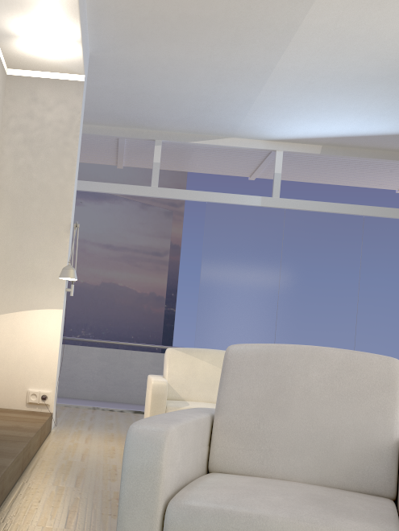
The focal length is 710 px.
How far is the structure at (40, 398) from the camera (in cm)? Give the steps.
Edges: (26, 396), (51, 398)
True span ≈ 22.2 cm
Span in pixels = √((51 − 26)² + (398 − 396)²) = 25 px
Distance = focal length × true span ÷ span in pixels = 710 × 22.2 ÷ 25 = 630.5 cm
